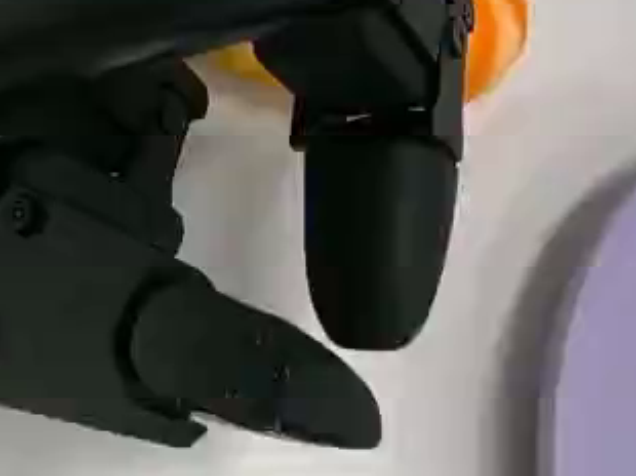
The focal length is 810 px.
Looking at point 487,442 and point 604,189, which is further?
point 604,189

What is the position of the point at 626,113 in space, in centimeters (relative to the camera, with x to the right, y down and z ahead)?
(9.9, -4.0, 25.3)

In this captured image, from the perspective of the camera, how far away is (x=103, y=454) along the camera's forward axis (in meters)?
0.176

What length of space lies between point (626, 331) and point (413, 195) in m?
0.132

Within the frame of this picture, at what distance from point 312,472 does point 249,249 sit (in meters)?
0.055

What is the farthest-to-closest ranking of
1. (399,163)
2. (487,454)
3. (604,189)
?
(604,189) → (487,454) → (399,163)

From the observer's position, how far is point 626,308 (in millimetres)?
237

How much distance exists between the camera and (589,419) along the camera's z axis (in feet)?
0.736

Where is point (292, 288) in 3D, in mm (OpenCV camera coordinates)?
(-6, 12, 198)

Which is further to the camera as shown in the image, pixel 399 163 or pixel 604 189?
pixel 604 189

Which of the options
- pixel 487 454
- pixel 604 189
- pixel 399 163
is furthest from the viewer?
pixel 604 189

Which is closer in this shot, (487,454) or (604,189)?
(487,454)

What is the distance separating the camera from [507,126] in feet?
0.764

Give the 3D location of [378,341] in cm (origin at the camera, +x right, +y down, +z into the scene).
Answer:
(1.0, 1.7, 13.6)

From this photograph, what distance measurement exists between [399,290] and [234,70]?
0.083 m

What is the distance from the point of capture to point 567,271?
0.763ft

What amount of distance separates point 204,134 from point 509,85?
0.096 metres

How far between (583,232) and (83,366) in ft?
0.596

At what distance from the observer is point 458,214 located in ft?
0.725

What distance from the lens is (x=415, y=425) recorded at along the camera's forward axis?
0.206 metres

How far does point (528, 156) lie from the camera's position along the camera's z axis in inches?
9.20

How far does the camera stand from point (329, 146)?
0.457 ft

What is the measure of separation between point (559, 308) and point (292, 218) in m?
0.084
